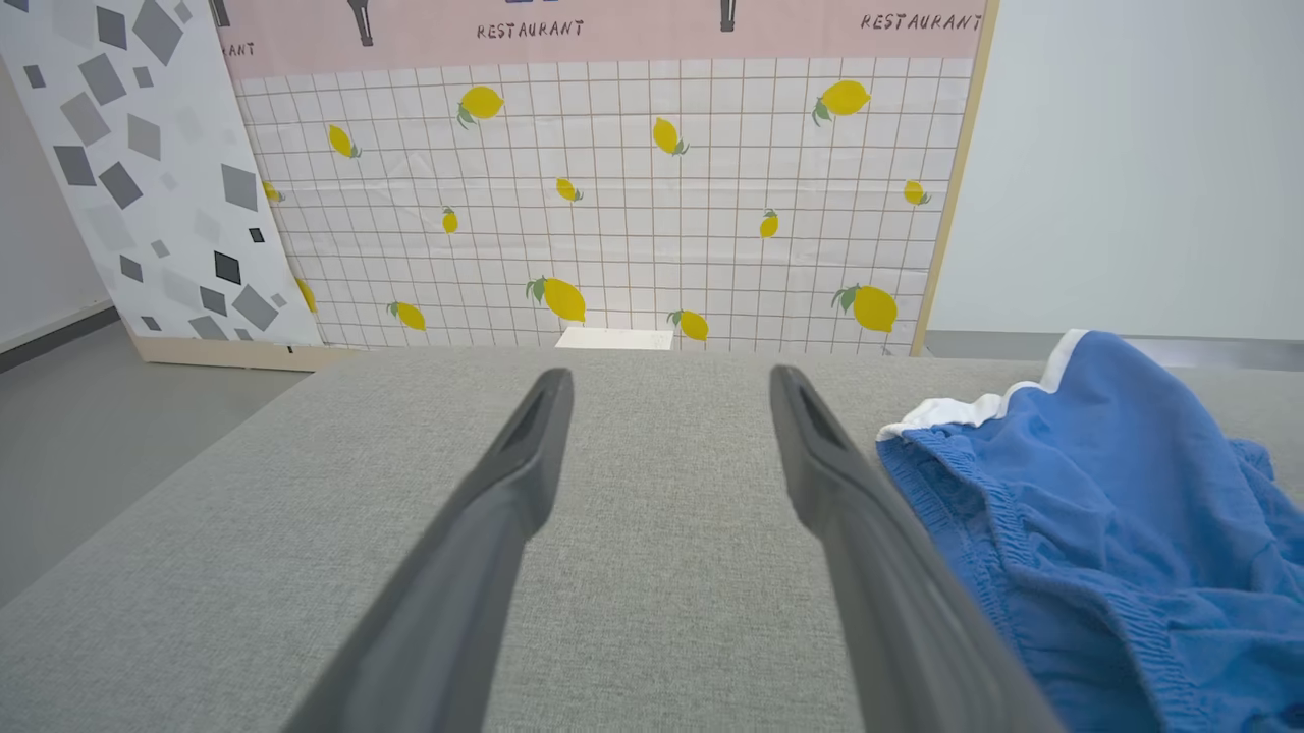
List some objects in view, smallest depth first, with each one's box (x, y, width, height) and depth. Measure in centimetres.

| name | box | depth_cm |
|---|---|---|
| lemon print panel | [812, 79, 58, 46] | 77.1 |
| lemon print panel | [653, 117, 36, 38] | 83.3 |
| lemon print panel | [457, 86, 46, 42] | 84.0 |
| white panel with squares | [236, 58, 736, 296] | 85.8 |
| lemon print panel | [832, 284, 66, 49] | 92.1 |
| lemon print panel | [667, 309, 42, 32] | 98.6 |
| lemon print panel | [527, 277, 59, 46] | 99.7 |

